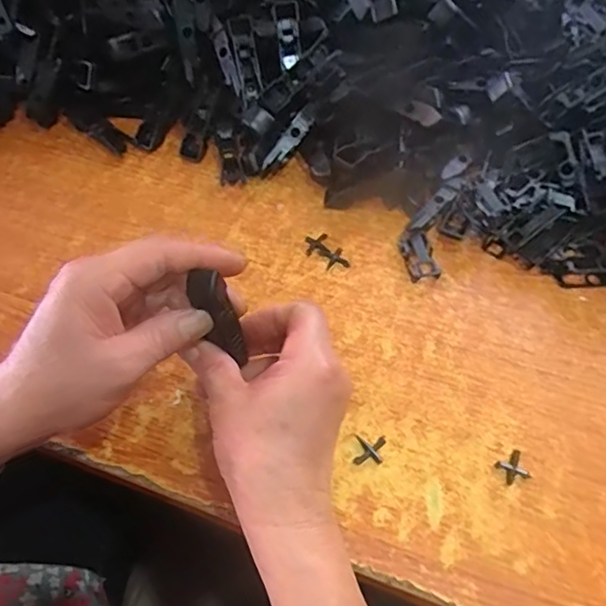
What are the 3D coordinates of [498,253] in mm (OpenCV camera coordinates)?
(140, -35, 427)

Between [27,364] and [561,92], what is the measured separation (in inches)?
15.85

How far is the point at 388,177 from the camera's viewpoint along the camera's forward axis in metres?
0.429

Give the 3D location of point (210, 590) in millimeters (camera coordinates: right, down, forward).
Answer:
(-136, 427, 795)

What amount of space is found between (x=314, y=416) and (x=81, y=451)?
0.502 feet

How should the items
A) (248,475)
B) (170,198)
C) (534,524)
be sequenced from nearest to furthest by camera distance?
(248,475), (534,524), (170,198)

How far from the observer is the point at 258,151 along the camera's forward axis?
1.449 ft

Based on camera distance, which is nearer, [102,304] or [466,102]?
[102,304]

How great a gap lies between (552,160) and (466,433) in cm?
20.9

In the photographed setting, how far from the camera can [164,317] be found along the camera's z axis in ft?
0.977

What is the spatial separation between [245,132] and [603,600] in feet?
1.290

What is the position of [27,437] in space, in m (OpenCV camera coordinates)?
(-0.137, 0.067, 0.266)

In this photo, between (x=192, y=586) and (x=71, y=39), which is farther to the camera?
(x=192, y=586)

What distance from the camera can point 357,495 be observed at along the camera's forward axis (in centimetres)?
32.3

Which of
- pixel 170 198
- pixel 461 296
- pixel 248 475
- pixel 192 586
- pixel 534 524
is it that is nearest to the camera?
pixel 248 475

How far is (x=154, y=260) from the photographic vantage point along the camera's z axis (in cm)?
28.6

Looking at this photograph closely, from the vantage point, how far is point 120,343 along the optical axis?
10.86 inches

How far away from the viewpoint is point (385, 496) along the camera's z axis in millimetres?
323

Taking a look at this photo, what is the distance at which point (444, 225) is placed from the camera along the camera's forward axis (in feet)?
1.424

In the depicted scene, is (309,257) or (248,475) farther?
(309,257)

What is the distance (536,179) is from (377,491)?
9.81 inches

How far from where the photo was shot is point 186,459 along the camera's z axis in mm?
329

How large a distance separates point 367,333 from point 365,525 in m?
0.127
